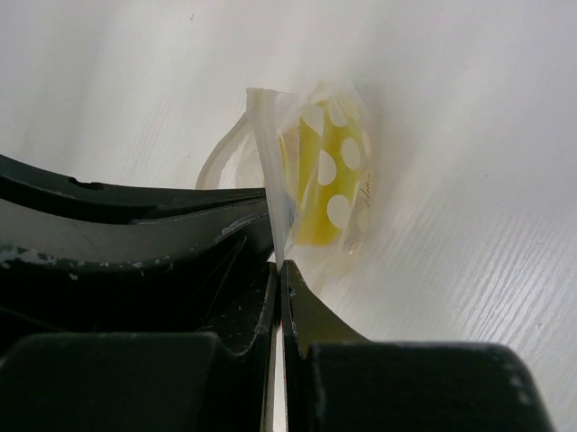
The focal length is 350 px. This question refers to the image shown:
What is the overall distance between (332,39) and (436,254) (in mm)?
168

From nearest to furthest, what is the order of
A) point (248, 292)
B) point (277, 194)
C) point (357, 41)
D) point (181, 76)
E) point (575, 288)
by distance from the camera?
point (248, 292) → point (277, 194) → point (575, 288) → point (357, 41) → point (181, 76)

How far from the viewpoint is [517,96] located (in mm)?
214

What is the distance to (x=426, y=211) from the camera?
0.773 feet

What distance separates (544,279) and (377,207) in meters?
0.110

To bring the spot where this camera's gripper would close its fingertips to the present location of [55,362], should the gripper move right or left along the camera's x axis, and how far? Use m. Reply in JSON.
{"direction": "left", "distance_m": 0.018}

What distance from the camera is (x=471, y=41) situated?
22.2 centimetres

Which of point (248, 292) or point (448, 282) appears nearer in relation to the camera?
point (248, 292)

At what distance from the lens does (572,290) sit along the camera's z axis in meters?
0.209

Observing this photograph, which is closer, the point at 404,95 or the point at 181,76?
the point at 404,95

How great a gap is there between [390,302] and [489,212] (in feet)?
0.286

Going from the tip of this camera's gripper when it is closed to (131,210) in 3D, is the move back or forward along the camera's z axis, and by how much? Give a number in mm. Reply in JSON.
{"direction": "back", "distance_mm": 53}

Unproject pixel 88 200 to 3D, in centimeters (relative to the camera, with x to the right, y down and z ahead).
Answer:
(-5.0, -0.5, 8.8)

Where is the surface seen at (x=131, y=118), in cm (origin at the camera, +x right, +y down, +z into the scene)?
(-14.3, -9.2, 32.0)

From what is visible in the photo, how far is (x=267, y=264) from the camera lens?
138 mm

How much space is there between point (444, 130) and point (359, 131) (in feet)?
0.180

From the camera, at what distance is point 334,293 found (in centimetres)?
26.1

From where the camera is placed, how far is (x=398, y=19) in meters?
0.236

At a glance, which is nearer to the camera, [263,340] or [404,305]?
[263,340]

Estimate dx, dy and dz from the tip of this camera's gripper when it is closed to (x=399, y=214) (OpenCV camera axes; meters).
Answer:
(0.080, -0.023, 0.093)

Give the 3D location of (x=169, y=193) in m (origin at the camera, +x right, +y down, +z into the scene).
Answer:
(-0.038, -0.008, 0.112)

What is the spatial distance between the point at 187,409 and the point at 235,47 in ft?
0.970

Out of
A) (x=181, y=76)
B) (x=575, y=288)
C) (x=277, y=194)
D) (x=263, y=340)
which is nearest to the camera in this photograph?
(x=263, y=340)

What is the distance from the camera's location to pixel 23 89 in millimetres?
369

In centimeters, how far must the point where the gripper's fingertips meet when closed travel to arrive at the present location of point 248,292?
4.3

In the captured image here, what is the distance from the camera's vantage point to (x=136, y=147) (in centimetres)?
32.0

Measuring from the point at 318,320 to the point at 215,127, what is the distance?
0.236m
